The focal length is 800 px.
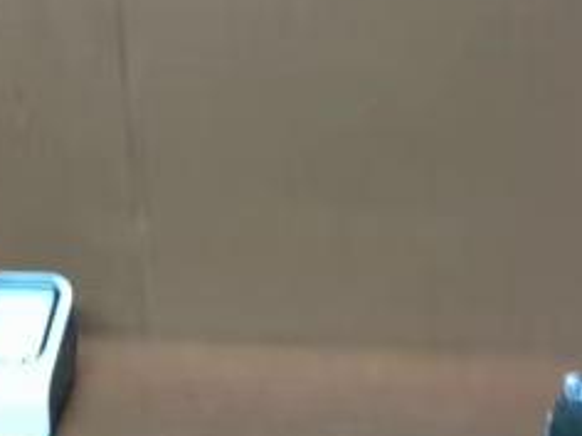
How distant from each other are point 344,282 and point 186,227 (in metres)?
0.145

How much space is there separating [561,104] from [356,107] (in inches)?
6.05

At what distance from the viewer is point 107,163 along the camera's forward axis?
69.5 cm

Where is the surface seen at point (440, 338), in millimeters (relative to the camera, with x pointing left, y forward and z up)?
(-125, 743, -102)

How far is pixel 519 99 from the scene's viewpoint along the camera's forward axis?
2.145ft

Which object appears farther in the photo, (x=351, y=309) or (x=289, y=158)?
(x=351, y=309)

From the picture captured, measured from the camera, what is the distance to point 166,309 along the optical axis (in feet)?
2.464

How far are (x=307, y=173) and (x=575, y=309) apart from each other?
0.813 ft

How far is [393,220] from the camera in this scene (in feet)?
2.300

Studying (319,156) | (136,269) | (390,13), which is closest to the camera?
(390,13)

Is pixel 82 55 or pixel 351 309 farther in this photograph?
pixel 351 309

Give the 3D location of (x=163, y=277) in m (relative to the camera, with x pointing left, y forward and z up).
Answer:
(0.118, 0.738, -0.054)

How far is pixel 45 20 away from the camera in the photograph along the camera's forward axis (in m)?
0.642

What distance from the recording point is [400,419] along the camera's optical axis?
2.177ft

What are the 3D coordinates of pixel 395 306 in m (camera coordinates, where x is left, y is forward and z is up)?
(-0.087, 0.733, -0.075)

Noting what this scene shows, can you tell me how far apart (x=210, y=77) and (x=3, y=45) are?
183 mm

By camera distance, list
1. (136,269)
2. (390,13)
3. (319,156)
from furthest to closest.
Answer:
(136,269) → (319,156) → (390,13)

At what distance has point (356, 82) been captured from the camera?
65.4 centimetres

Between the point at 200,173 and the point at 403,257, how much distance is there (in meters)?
0.186

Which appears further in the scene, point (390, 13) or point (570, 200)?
point (570, 200)

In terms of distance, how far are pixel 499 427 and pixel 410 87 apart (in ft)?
0.875

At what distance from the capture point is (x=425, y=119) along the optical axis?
0.664m

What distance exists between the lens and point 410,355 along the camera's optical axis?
2.412 ft
